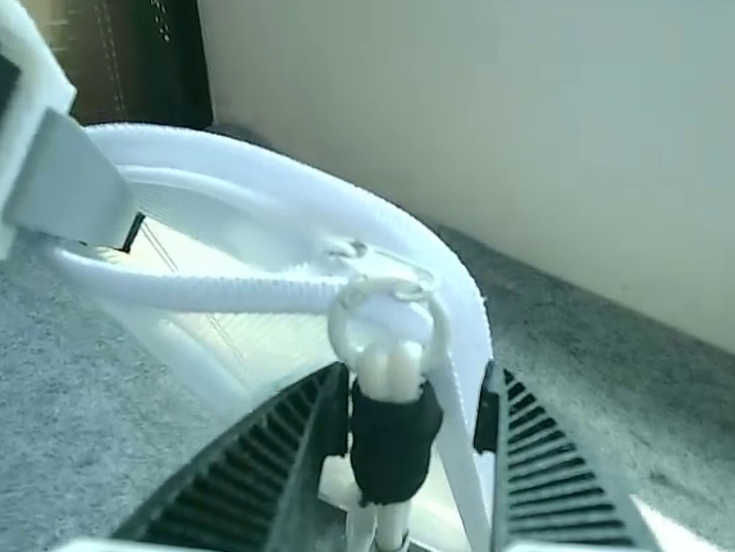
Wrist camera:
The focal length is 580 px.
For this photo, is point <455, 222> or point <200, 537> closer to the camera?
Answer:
point <200, 537>
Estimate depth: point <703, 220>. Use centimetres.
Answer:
35.9 centimeters
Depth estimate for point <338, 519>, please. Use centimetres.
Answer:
28.7 centimeters
